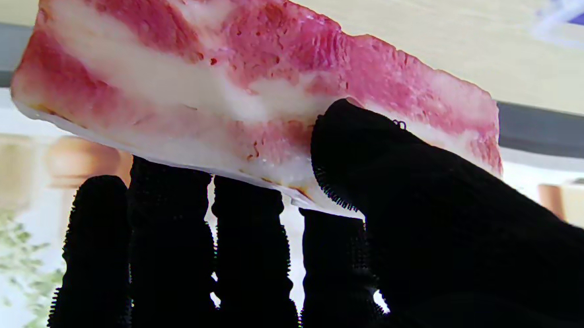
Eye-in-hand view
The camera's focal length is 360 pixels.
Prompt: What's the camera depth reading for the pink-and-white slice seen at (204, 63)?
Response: The camera is 91 mm from the pink-and-white slice seen at (204, 63).

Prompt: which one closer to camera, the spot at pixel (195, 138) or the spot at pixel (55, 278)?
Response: The spot at pixel (195, 138), by the look of it.

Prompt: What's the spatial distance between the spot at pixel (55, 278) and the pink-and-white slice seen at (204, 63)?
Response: Roughly 367 mm.

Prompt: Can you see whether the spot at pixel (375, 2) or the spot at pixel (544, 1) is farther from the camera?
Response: the spot at pixel (375, 2)

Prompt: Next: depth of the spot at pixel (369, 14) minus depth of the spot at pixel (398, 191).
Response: The spot at pixel (369, 14) is 284 mm farther back.

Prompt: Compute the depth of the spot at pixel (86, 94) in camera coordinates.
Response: I'd say 83 mm.

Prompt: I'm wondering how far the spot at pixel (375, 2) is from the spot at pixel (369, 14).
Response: Roughly 19 mm in a straight line.

